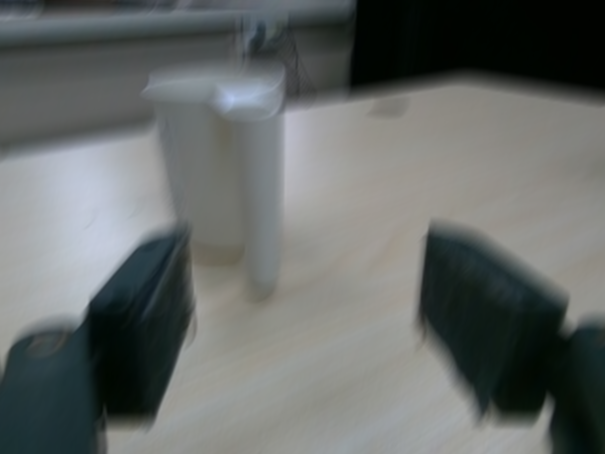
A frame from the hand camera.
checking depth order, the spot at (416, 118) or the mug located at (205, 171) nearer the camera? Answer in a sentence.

The closer one is the mug located at (205, 171).

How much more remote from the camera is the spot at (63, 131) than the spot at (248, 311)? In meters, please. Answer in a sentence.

The spot at (63, 131) sits 1.262 m further back.

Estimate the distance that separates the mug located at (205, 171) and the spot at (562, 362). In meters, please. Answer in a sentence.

I get 0.186 m.

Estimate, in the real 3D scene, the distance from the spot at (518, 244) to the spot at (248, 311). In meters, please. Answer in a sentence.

They're about 0.172 m apart.

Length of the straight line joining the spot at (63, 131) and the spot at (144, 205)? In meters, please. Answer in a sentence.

It's about 1.433 m.

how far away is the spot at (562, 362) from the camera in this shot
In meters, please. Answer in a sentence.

It's roughly 0.068 m from the lens.

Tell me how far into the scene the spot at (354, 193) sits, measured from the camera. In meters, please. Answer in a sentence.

It's roughly 0.325 m from the lens.

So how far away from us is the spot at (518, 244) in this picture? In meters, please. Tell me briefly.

Close to 0.260 m.

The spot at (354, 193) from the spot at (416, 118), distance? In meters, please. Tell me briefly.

0.233 m

